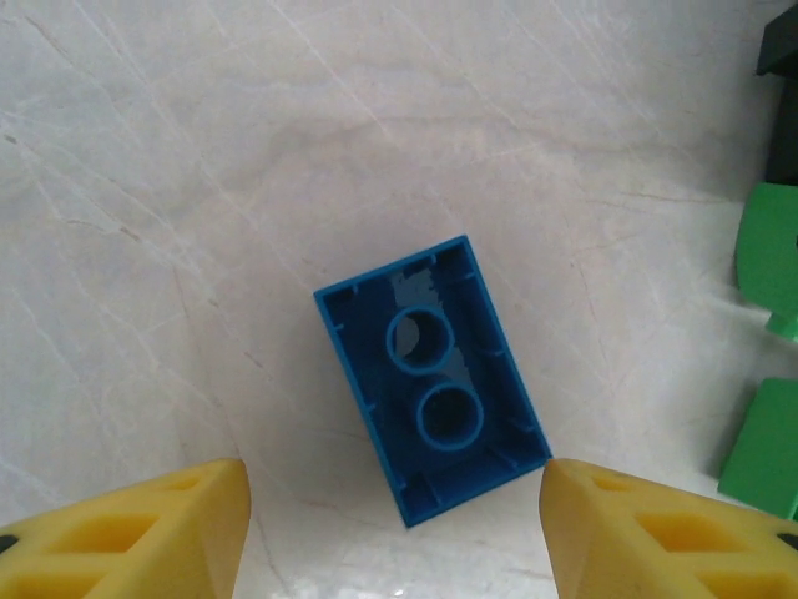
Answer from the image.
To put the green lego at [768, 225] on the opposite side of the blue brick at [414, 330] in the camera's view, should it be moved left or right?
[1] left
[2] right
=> 1
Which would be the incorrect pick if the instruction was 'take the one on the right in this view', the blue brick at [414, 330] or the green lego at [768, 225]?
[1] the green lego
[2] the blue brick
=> 2
